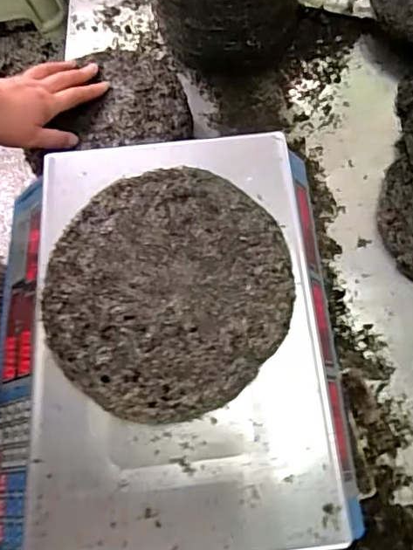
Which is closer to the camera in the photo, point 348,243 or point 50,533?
point 50,533

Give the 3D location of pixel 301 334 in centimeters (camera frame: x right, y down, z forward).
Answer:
(7.8, 4.4, 45.6)

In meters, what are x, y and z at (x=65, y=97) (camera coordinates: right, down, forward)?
(-0.165, -0.210, 0.622)

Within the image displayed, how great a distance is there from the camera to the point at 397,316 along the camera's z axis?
2.111 ft

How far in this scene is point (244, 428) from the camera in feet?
1.454

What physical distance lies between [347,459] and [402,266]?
0.251m

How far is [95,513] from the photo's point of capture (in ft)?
1.430

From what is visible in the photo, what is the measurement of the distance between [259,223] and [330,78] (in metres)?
0.386

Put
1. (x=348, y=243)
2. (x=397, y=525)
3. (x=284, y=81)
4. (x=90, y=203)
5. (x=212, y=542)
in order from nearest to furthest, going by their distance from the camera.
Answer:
(x=212, y=542) → (x=90, y=203) → (x=397, y=525) → (x=348, y=243) → (x=284, y=81)

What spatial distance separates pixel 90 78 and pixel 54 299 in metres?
0.328

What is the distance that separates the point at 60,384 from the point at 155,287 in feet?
0.335

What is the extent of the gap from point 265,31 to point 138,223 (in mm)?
366

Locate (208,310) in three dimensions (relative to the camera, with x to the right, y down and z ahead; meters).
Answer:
(0.002, 0.024, 0.452)

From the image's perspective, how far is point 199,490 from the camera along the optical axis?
0.435 meters

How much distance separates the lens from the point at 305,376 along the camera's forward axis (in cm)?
44.8

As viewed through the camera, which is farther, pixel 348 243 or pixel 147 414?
pixel 348 243

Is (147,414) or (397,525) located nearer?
(147,414)

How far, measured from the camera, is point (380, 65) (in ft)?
2.455

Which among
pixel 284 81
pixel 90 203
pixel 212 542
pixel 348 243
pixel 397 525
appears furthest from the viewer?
pixel 284 81

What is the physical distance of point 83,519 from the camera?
435 mm

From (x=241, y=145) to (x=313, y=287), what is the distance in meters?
0.147

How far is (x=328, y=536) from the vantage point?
420 mm

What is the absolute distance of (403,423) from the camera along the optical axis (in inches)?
24.05
